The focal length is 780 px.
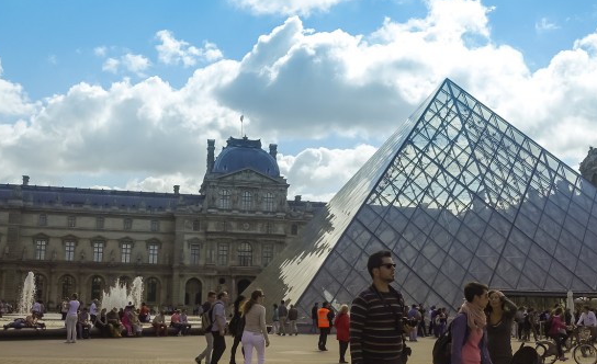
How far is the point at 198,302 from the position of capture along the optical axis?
74858 mm

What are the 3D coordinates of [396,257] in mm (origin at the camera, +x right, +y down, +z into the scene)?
(3236, 2470, 25674)

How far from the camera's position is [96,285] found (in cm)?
7399

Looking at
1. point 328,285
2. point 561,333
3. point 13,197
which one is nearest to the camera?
point 561,333

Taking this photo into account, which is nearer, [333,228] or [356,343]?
[356,343]

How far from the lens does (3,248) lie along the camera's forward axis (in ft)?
237

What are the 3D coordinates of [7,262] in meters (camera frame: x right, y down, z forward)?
(-26.40, 7.30, 71.20)

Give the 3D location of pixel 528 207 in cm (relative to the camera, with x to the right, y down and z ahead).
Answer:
(847, 95, 2864)

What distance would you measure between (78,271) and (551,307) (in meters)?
54.4

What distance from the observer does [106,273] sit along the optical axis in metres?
73.4

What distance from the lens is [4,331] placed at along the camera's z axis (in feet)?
69.8

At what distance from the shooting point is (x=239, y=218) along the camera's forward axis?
74052 mm

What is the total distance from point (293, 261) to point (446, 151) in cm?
755

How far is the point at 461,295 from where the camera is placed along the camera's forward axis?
81.2 ft

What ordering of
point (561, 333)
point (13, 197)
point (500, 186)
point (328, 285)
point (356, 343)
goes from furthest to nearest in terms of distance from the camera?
1. point (13, 197)
2. point (500, 186)
3. point (328, 285)
4. point (561, 333)
5. point (356, 343)

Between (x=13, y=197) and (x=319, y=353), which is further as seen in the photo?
(x=13, y=197)

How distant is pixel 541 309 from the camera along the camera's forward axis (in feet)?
89.3

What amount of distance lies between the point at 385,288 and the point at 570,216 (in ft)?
82.5

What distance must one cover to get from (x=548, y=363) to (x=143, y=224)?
63.8 metres

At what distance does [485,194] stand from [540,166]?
11.8 feet

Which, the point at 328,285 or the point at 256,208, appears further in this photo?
the point at 256,208

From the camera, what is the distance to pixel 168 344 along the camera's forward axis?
2051 centimetres

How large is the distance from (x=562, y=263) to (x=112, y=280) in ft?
179
